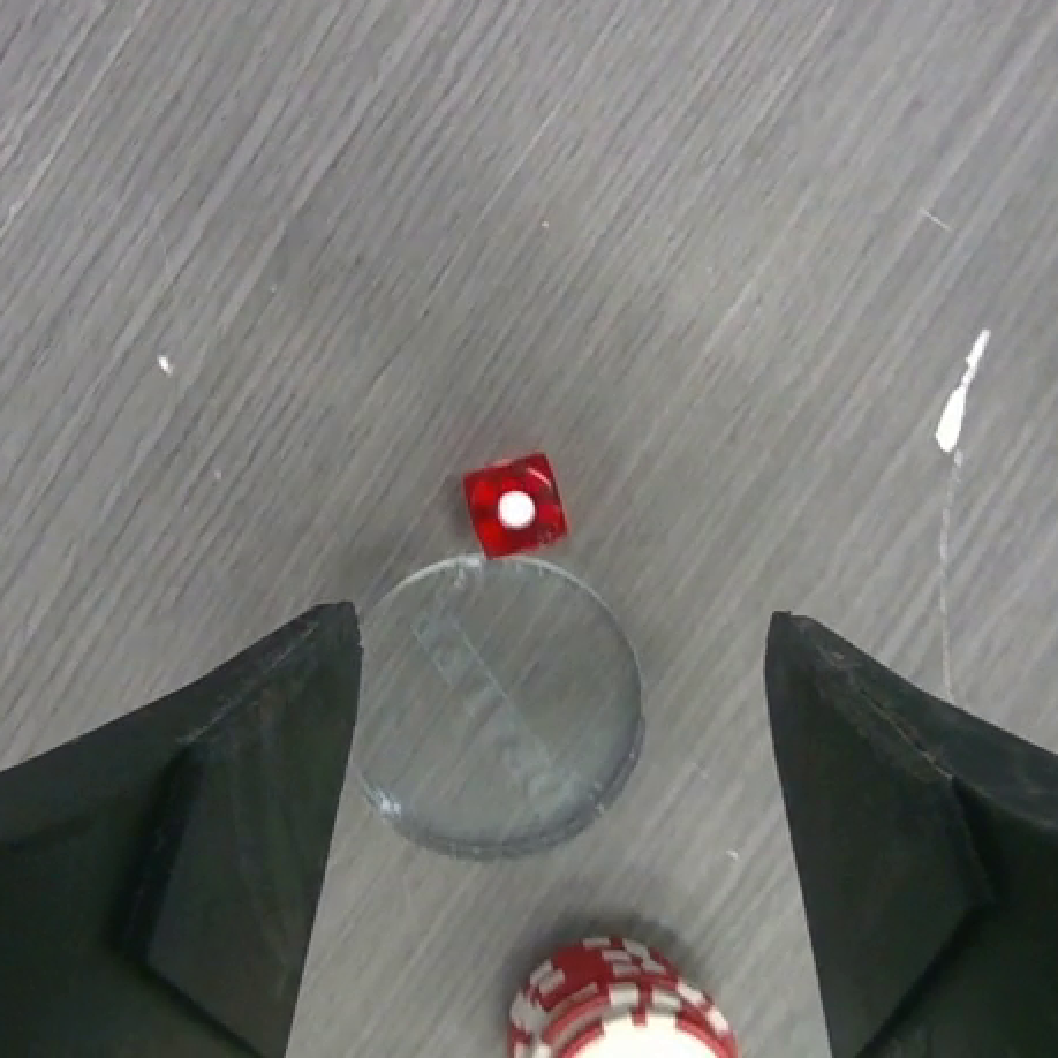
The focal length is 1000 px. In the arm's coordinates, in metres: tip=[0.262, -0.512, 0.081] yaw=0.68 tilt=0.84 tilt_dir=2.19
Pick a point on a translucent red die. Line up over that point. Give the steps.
Translucent red die: at (517, 517)
Where the gripper would land: (539, 588)
Error right in the image: about -0.004 m
Error up in the image: about 0.015 m
Image right, in the arm's axes = (cos(yaw), sin(yaw)) = (cos(0.68), sin(0.68)) = (0.778, 0.629)
Image up, in the arm's axes = (-sin(yaw), cos(yaw)) = (-0.629, 0.778)
Move = error right * image right + error up * image up = -0.004 * (0.778, 0.629) + 0.015 * (-0.629, 0.778) = (-0.013, 0.009) m
Goal = tip + move = (0.262, -0.512) + (-0.013, 0.009) = (0.249, -0.503) m
Distance to move = sqrt((-0.013)^2 + 0.009^2) = 0.016 m
Already lined up (within 0.02 m)? 0.016 < 0.02, so yes
